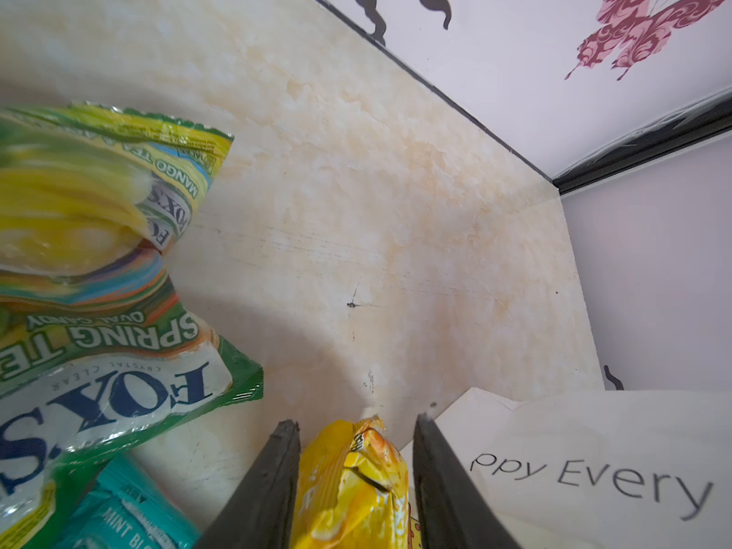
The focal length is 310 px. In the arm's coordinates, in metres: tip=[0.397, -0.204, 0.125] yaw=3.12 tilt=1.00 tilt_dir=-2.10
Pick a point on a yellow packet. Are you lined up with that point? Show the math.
Yellow packet: pixel (352, 474)
Where the gripper would land if it went straight down: (232, 414)
Error right in the image ≈ 0.034 m
Error up in the image ≈ -0.021 m
Image right, in the arm's axes = (cos(yaw), sin(yaw)) = (cos(3.12), sin(3.12)) = (-1.000, 0.022)
Image up, in the arm's axes = (-sin(yaw), cos(yaw)) = (-0.022, -1.000)
Move = error right * image right + error up * image up = 0.034 * (-1.000, 0.022) + (-0.021) * (-0.022, -1.000) = (-0.034, 0.022) m
Goal = tip + move = (0.397, -0.204) + (-0.034, 0.022) = (0.363, -0.182) m
Distance to move = sqrt((-0.034)^2 + 0.022^2) = 0.040 m
Lined up (within 0.02 m)? 0.040 >= 0.02, so no
